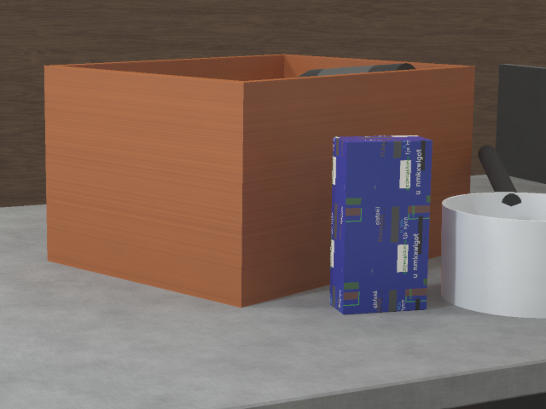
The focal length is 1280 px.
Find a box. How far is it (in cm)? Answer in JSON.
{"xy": [380, 223], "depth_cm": 121.9}
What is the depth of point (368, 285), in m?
1.227
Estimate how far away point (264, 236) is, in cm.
126.0
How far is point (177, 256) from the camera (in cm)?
129.8
